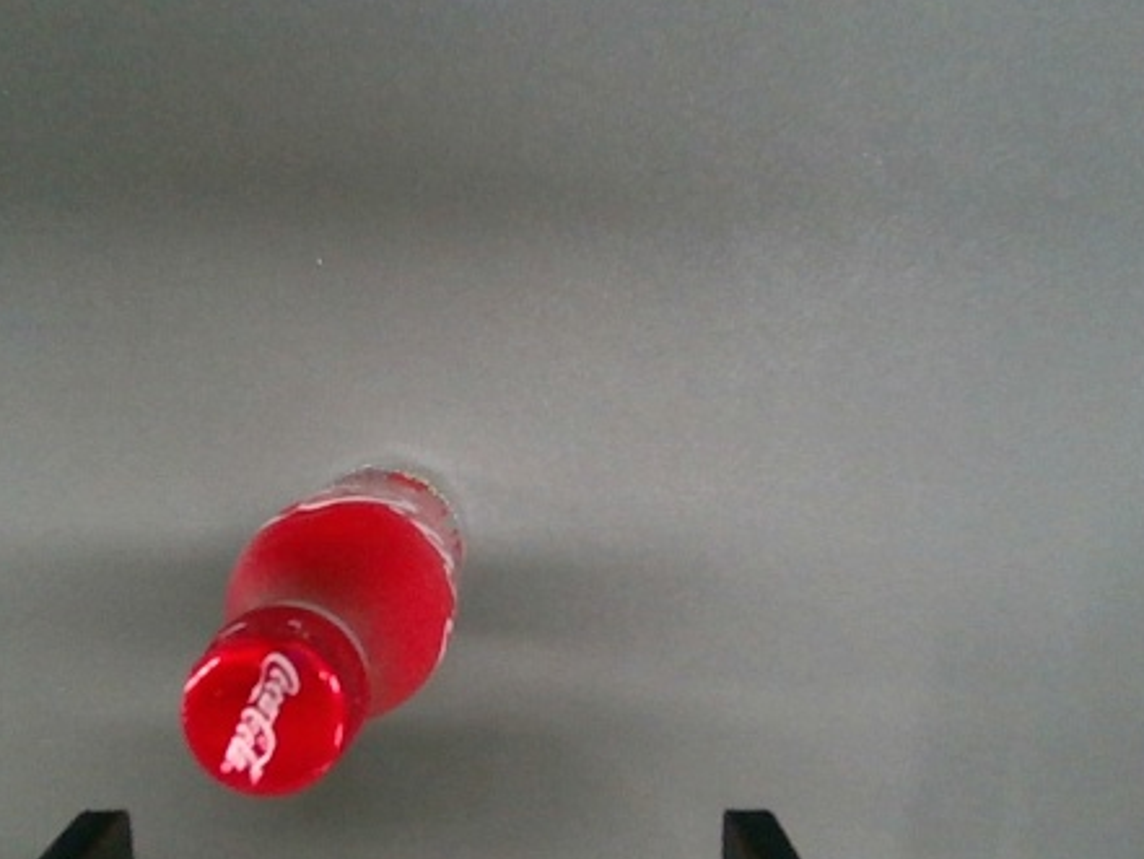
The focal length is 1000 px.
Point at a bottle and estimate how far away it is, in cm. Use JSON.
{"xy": [330, 639], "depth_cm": 16.5}
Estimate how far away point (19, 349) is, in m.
0.328
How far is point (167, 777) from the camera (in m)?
0.340
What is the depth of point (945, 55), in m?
0.321
